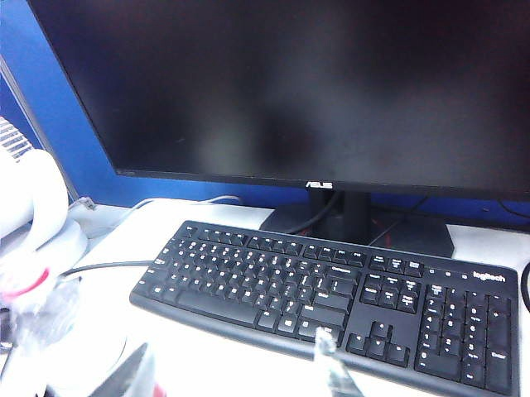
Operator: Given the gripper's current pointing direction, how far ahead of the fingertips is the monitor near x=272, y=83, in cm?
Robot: 30.0cm
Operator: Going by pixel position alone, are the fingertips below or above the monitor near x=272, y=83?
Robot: below
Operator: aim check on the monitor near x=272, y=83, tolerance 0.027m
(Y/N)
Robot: Y
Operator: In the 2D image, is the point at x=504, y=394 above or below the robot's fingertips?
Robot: below
